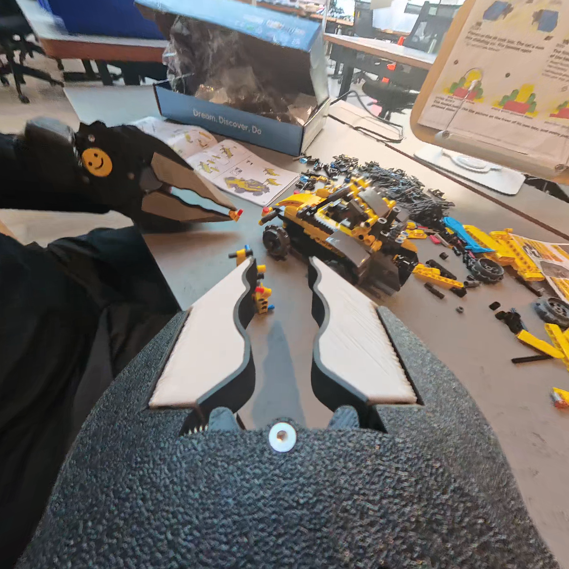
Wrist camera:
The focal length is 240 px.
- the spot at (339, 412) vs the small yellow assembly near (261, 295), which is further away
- the small yellow assembly near (261, 295)
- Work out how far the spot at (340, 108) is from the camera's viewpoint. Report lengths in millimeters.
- 749 mm
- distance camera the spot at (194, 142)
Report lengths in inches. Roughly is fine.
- 17 in
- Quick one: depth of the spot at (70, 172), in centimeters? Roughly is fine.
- 18 cm
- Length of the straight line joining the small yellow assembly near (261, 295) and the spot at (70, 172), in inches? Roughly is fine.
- 7 in
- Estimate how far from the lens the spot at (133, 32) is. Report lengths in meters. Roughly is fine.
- 0.66 m
